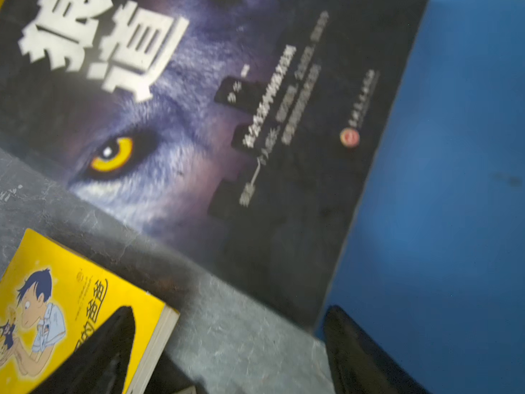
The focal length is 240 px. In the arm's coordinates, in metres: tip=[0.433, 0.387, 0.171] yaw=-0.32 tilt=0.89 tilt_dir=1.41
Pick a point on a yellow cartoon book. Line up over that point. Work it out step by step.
Yellow cartoon book: pixel (55, 296)
Where the gripper would land: (256, 303)
Gap right in the image ~ -0.204 m
Gap up in the image ~ 0.007 m
Image right, in the arm's axes = (cos(yaw), sin(yaw)) = (cos(-0.32), sin(-0.32)) = (0.949, -0.315)
Image up, in the arm's axes = (-sin(yaw), cos(yaw)) = (0.315, 0.949)
Move = gap right * image right + gap up * image up = -0.204 * (0.949, -0.315) + 0.007 * (0.315, 0.949) = (-0.191, 0.071) m
Goal = tip + move = (0.433, 0.387) + (-0.191, 0.071) = (0.242, 0.458) m
Distance to move = sqrt((-0.191)**2 + 0.071**2) = 0.204 m
Already lined up (within 0.02 m)? 0.204 >= 0.02, so no
